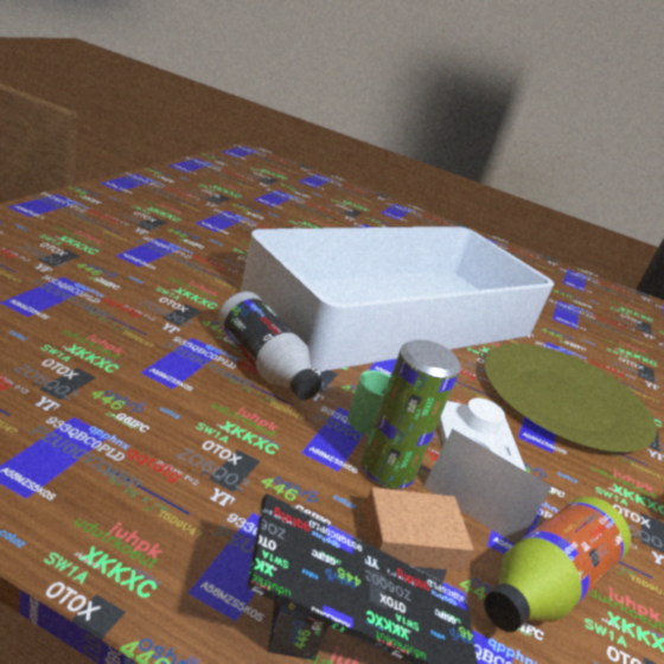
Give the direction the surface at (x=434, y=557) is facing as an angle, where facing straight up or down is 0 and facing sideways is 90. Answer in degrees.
90
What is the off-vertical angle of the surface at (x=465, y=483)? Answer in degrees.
12
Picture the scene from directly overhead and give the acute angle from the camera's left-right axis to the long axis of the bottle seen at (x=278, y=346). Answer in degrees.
55
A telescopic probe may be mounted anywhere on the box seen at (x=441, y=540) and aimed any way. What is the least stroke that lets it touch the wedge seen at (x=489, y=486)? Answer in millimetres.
20
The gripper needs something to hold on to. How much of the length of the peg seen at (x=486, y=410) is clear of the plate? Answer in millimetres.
18
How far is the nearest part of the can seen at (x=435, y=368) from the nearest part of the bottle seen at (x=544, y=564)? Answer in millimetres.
106
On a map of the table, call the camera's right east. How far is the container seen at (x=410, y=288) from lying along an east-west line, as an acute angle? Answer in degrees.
34
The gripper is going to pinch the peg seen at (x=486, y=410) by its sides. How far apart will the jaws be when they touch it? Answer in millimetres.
40
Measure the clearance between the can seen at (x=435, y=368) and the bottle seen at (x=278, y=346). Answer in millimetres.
78
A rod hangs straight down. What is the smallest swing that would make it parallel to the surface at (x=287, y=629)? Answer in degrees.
0
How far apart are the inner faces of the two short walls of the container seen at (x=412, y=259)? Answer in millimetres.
388
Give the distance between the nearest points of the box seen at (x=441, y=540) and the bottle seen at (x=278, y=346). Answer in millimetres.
133
